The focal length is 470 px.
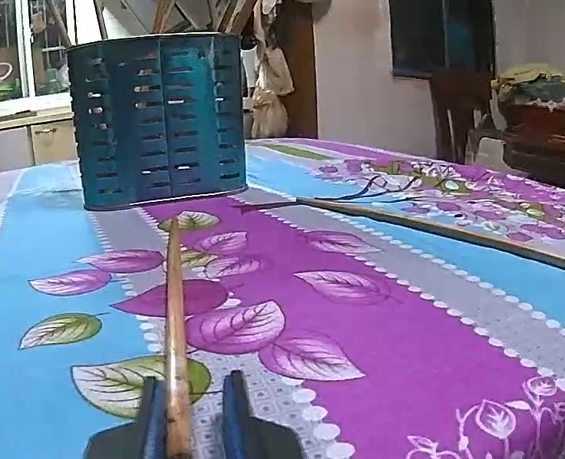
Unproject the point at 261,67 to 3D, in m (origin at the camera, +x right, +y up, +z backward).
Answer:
(-0.057, 0.563, -1.582)

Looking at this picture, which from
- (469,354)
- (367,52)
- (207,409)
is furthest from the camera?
(367,52)

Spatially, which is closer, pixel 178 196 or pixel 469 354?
pixel 469 354

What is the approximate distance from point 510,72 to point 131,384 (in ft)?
7.400

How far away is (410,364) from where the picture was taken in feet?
0.486

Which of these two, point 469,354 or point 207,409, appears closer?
point 207,409

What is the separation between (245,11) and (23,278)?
4.995ft

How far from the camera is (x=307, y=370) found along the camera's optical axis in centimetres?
14.7

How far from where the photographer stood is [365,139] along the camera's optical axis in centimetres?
170.3

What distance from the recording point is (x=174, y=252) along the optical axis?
0.248 meters

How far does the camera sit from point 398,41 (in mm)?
1752

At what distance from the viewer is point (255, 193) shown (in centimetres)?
40.2

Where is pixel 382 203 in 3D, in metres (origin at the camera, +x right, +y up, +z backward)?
(0.078, 0.021, -0.362)

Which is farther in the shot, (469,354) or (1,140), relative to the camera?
(1,140)

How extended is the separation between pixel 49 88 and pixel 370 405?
363.2 cm

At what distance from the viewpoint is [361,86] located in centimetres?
164.5

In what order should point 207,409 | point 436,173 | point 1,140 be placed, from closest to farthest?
point 207,409 < point 436,173 < point 1,140

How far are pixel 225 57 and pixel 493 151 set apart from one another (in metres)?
1.644

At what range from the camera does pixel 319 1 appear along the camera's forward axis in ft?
4.780

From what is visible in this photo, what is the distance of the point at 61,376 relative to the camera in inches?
5.45

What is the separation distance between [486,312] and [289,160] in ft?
1.321

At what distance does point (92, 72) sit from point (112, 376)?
282mm

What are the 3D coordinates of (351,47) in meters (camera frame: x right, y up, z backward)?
(0.265, 0.644, -1.587)
